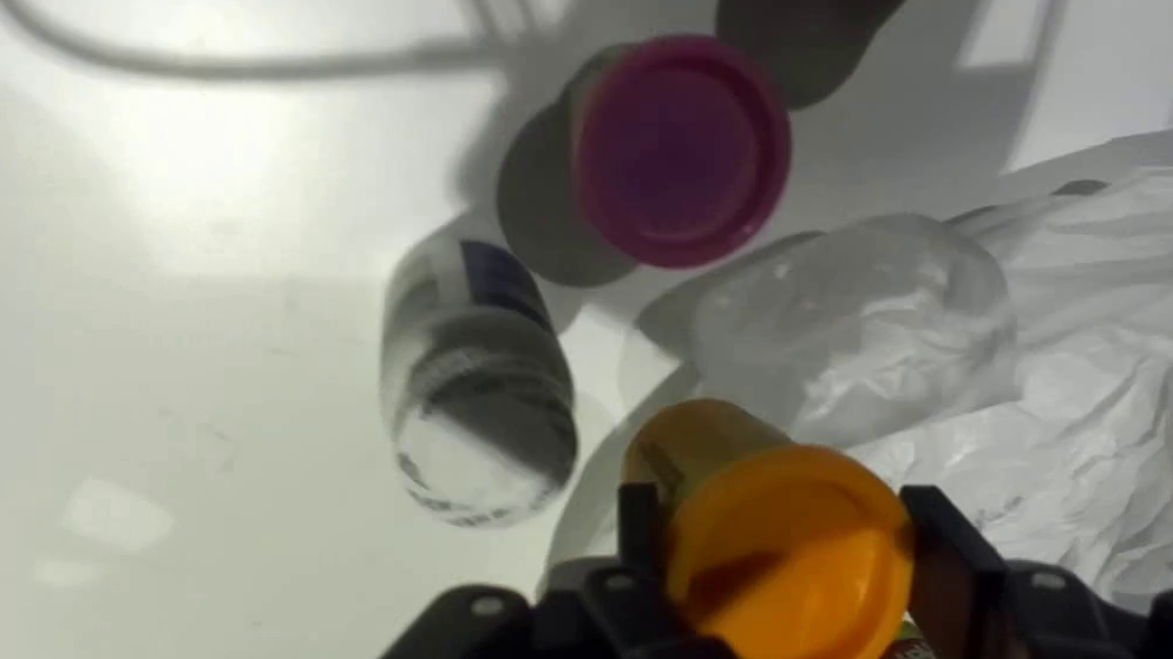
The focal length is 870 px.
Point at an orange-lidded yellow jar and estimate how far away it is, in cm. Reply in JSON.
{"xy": [791, 529], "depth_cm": 15.3}
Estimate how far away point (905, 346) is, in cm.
24.6
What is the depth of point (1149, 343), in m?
0.281
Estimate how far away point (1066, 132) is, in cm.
27.6
